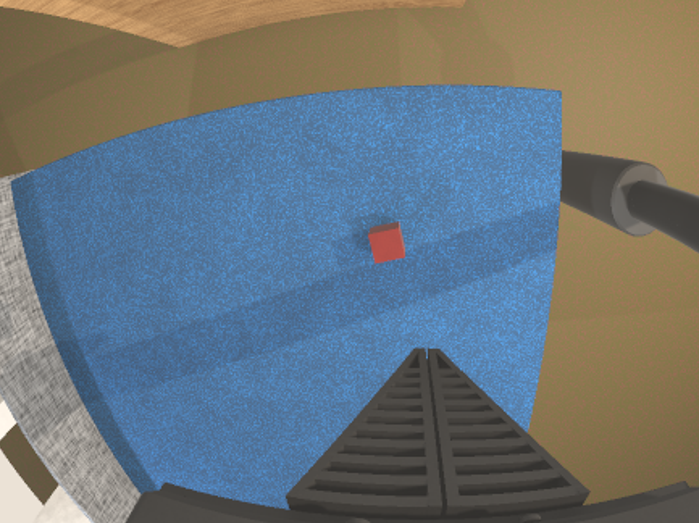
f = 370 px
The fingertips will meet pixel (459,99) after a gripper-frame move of two inches right, five inches up and eleven inches forward.
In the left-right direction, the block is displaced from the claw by one inch left.
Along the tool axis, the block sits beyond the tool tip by nine inches.
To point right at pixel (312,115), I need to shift four inches left and four inches up.
